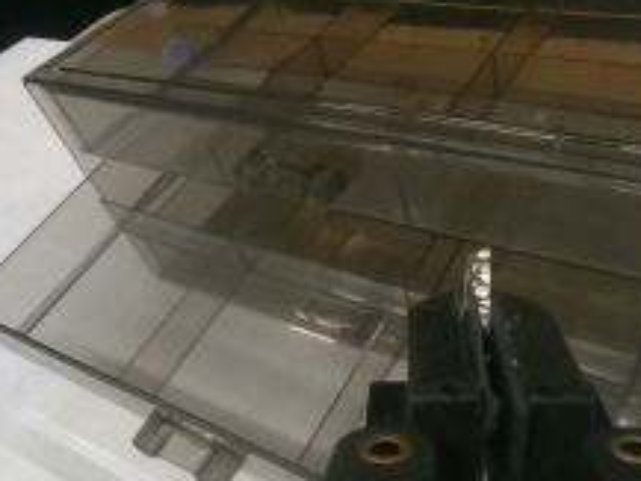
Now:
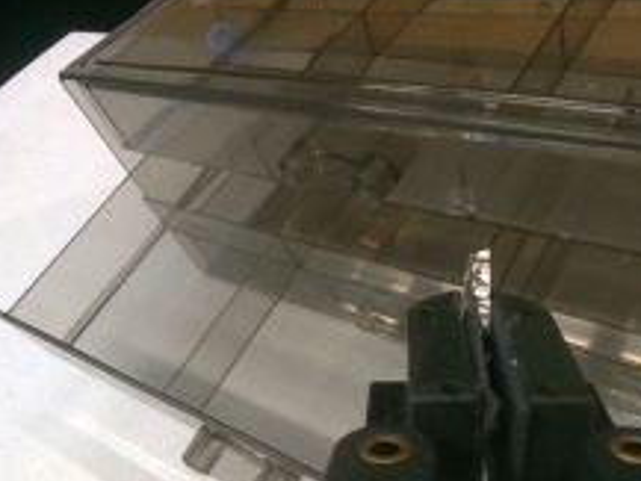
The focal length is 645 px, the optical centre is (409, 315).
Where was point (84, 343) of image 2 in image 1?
[37, 334]
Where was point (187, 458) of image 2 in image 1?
[137, 441]
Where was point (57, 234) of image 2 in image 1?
[7, 234]
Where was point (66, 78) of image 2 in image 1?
[30, 82]
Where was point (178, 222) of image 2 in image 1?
[134, 225]
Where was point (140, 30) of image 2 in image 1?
[104, 41]
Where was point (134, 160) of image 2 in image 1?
[92, 163]
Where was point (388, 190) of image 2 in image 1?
[334, 198]
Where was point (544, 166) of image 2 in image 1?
[472, 181]
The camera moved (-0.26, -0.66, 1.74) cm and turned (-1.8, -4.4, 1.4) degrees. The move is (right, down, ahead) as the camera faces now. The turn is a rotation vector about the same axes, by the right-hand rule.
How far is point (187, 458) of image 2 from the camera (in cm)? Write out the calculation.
In image 1: (137, 441)
Lens distortion: small
Corrected for the turn = (137, 441) rotated by (1.8, 4.4, -1.4) degrees = (198, 423)
Disparity in y = 423 − 458 = -35 px
Pixels from centre = 423 − 315 = 108 px
Depth = (focal length × move down − pixels from centre × move ahead) ÷ disparity = (645 × (-0.66) − 108 × 1.74) ÷ (-35) = (-425.7 − 187.92) ÷ (-35) = -613.62 ÷ (-35) = 17.5 cm
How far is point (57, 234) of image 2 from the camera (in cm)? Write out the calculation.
In image 1: (7, 234)
Lens distortion: small
Corrected for the turn = (7, 234) rotated by (1.8, 4.4, -1.4) degrees = (69, 226)
Disparity in x = 69 − 57 = 12 px
Pixels from centre = 69 − 409 = -340 px
Depth = (focal length × move right − pixels from centre × move ahead) ÷ disparity = (645 × (-0.26) − (-340) × 1.74) ÷ 12 = (-167.7 − (-591.6)) ÷ 12 = 423.9 ÷ 12 = 35.3 cm
